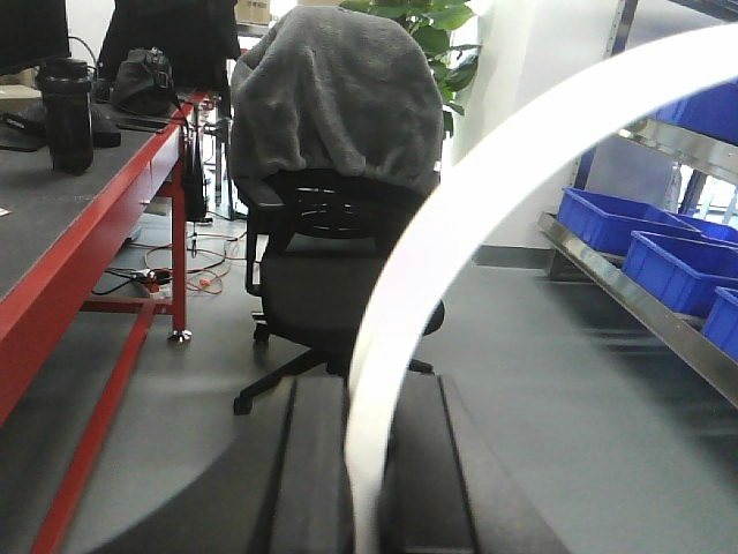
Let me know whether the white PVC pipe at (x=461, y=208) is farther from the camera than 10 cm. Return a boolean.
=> False
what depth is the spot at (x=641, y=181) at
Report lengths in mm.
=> 2691 mm.
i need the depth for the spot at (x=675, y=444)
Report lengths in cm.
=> 176.5 cm.
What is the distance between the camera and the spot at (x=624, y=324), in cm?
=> 240.9 cm.
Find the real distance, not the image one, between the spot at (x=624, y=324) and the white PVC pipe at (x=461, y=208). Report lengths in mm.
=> 2601 mm.
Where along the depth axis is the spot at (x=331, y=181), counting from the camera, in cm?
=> 175.1 cm.
